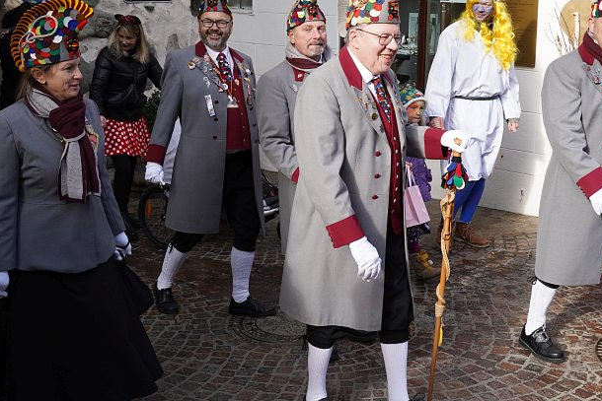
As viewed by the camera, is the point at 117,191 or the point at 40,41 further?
the point at 117,191

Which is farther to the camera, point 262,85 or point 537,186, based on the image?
point 537,186

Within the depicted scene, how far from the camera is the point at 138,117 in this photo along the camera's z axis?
292 inches

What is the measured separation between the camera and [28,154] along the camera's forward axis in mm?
3762

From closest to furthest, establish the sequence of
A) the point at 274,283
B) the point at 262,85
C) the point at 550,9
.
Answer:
the point at 262,85
the point at 274,283
the point at 550,9

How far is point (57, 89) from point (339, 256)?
137cm

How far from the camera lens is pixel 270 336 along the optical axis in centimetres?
541

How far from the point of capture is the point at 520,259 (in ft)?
22.6

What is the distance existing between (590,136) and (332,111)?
156 centimetres

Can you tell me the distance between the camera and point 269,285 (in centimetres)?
634

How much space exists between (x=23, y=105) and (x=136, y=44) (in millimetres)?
3514

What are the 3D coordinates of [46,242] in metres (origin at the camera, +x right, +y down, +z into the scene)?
(-1.04, 0.17, 3.83)

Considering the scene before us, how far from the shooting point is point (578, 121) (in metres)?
4.54

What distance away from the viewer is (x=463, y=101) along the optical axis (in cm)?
702

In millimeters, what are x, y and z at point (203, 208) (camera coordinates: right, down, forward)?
(-583, 45, 5546)

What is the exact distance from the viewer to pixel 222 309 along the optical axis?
231 inches

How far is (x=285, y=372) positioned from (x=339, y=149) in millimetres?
1576

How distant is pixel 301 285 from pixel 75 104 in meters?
1.22

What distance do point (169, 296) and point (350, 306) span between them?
7.10 ft

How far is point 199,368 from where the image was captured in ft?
16.3

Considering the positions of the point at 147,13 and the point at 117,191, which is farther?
the point at 147,13

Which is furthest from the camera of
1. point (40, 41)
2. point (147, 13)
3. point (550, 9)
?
point (147, 13)

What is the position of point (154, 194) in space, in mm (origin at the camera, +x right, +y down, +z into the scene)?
(-1249, -54, 7899)
